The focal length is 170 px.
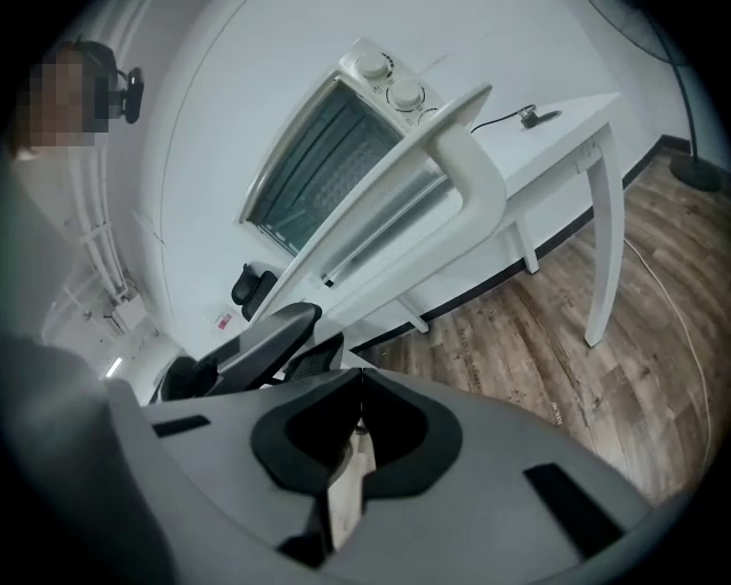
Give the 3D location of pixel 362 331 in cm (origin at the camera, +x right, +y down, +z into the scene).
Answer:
(0.2, 35.2, 127.8)

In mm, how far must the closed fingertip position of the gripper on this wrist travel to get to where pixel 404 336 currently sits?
1159

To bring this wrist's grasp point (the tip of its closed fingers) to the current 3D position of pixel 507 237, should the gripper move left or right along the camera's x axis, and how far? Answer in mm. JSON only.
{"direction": "right", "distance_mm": 720}

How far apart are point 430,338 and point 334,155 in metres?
1.037

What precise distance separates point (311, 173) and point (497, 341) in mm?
988

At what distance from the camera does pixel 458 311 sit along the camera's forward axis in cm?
96.2

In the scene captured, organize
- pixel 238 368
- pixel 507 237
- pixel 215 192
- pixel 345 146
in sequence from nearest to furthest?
pixel 238 368
pixel 345 146
pixel 507 237
pixel 215 192

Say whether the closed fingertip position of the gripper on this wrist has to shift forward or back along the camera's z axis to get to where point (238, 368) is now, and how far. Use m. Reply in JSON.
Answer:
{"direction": "back", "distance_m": 0.027}

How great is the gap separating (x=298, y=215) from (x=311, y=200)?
2.85 inches

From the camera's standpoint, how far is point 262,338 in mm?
94

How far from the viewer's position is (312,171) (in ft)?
1.242

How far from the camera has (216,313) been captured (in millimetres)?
1333

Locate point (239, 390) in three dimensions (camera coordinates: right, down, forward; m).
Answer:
(-0.073, 0.062, 0.080)

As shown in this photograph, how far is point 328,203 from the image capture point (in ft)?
1.645

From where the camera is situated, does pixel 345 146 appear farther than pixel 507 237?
No

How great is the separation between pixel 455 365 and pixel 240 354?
0.947 metres

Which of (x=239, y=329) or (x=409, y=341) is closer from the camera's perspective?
(x=409, y=341)

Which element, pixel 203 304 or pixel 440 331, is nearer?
pixel 440 331

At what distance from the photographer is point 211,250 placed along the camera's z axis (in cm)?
104.6

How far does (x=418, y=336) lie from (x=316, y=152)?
1.102 metres

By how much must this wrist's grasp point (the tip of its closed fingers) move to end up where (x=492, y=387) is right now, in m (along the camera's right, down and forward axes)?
(0.557, 0.379, 0.452)

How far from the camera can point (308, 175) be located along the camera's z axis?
38.0 centimetres

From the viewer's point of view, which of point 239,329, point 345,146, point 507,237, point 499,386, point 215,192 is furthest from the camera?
point 239,329

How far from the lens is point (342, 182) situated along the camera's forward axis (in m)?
0.464

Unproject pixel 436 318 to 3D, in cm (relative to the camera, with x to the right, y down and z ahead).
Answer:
(48.9, 21.4, 106.5)

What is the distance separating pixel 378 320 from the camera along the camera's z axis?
1.171 metres

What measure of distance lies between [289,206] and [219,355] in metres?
0.435
